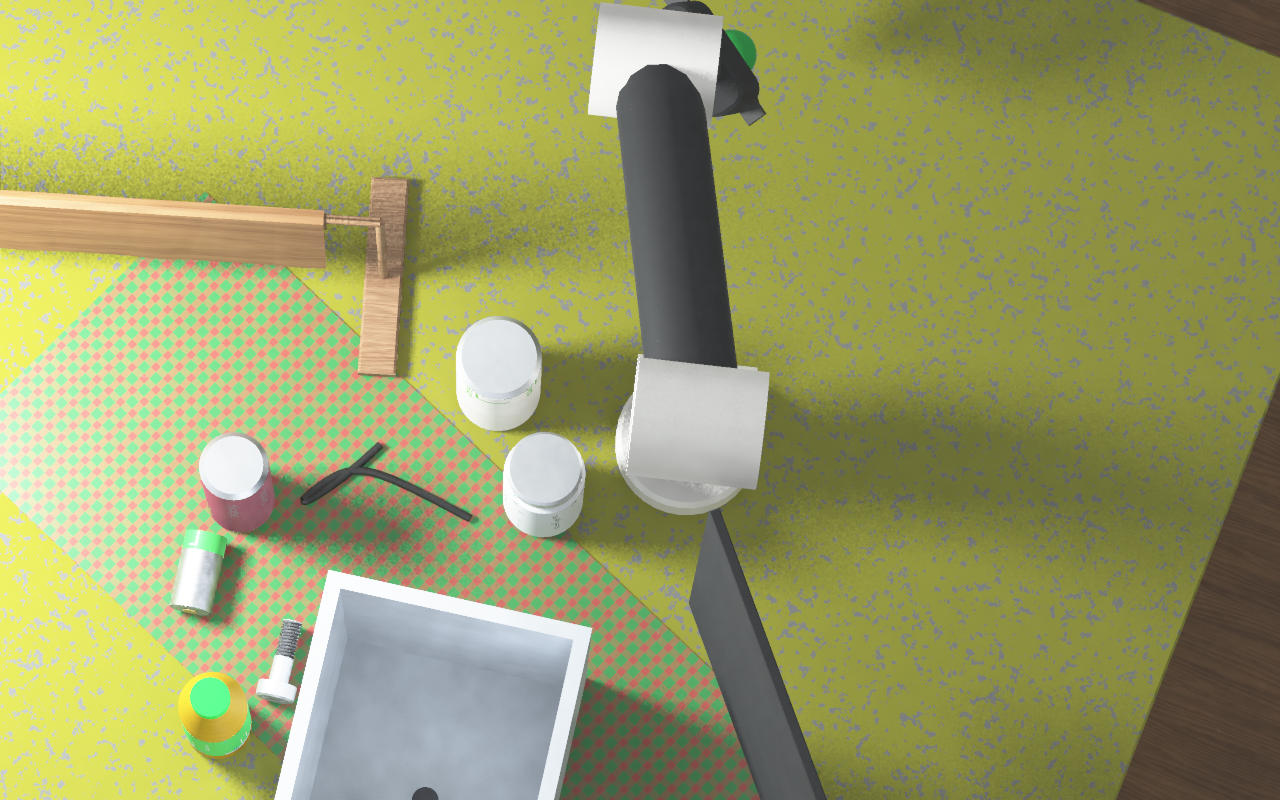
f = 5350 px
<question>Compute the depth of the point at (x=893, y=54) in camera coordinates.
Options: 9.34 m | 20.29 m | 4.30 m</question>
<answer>4.30 m</answer>
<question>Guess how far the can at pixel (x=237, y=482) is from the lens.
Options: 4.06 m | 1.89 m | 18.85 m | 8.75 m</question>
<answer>4.06 m</answer>
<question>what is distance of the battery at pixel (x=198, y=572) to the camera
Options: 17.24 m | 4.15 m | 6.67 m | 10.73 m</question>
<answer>4.15 m</answer>
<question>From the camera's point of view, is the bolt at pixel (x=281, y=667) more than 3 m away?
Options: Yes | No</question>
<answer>Yes</answer>
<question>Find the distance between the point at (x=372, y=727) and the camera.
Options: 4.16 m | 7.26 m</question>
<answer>4.16 m</answer>
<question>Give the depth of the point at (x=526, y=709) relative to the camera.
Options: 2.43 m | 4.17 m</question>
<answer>4.17 m</answer>
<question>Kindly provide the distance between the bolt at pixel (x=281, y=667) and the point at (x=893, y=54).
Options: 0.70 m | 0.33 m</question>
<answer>0.70 m</answer>
